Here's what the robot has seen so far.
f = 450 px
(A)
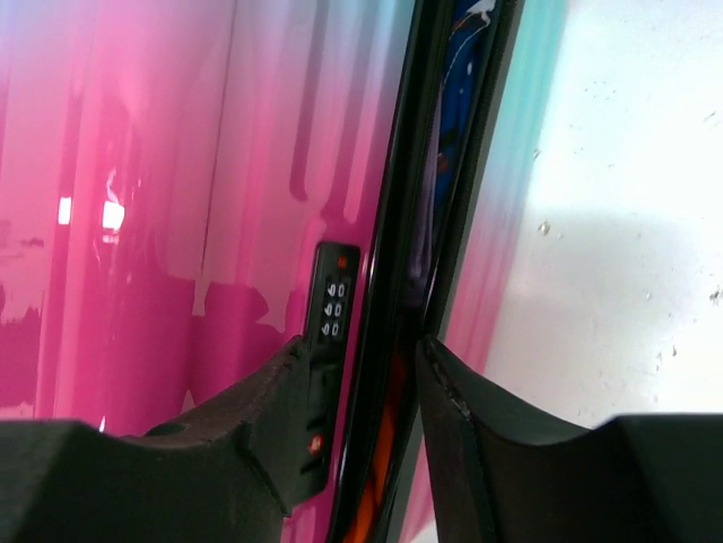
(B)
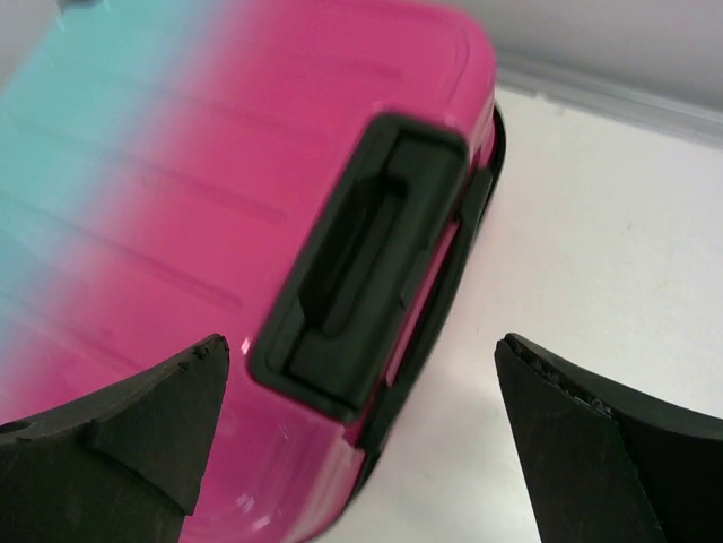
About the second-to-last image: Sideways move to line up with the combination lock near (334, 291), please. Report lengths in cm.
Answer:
Left: 0.8 cm.
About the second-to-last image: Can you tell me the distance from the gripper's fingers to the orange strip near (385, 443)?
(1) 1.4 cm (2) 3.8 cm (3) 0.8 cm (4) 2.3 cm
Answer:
(2)
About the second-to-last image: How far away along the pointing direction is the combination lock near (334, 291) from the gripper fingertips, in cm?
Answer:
0.9 cm.
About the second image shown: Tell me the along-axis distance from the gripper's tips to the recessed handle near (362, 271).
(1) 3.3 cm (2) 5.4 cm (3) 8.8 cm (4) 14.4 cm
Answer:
(3)
